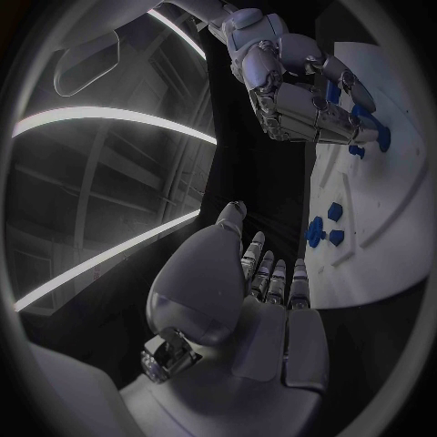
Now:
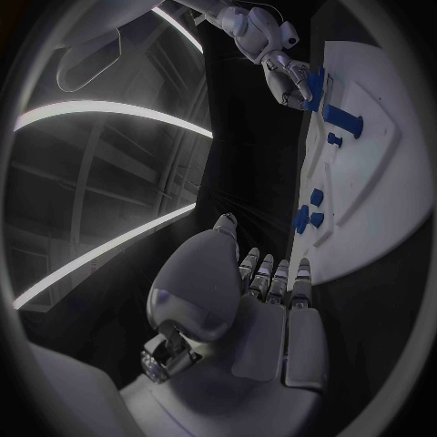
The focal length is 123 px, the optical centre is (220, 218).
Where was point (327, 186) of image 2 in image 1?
[346, 200]
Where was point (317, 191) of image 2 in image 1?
[336, 205]
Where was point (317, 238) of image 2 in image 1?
[336, 257]
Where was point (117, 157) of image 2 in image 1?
[121, 163]
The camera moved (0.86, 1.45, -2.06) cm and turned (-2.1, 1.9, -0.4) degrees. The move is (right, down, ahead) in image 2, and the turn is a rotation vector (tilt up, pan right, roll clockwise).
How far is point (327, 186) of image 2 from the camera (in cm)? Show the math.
In image 1: (346, 200)
Lens distortion: too large to triangulate
Depth by eye ≈ 13.0 cm
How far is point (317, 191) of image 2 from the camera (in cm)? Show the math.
In image 1: (336, 205)
Lens distortion: too large to triangulate
Depth by eye ≈ 14.6 cm
